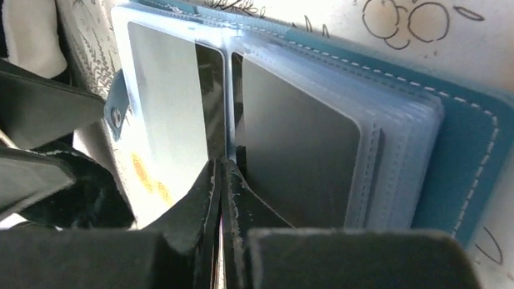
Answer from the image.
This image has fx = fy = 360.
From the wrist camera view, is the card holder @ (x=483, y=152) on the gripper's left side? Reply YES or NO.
NO

